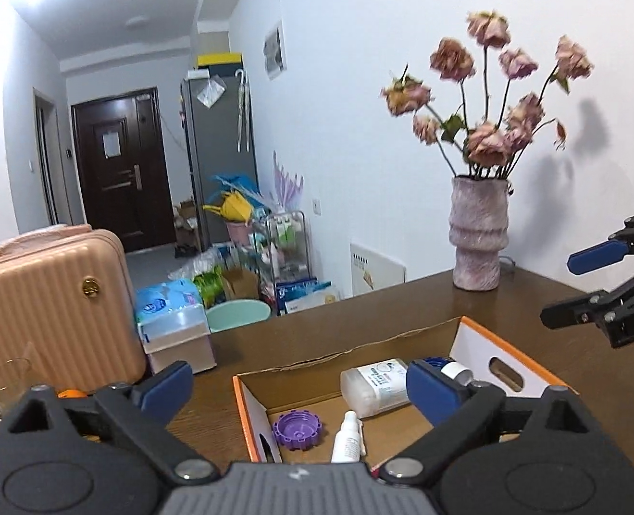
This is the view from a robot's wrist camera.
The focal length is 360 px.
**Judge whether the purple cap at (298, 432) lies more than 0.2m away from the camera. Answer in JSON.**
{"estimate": true}

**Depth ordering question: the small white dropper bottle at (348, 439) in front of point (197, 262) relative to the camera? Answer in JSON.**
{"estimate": true}

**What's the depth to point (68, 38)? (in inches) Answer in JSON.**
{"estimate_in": 102.6}

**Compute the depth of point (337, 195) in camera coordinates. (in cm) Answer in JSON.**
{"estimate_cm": 178.5}

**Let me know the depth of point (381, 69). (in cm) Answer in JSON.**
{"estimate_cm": 120.7}

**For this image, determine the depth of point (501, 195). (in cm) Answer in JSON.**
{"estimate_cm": 64.7}

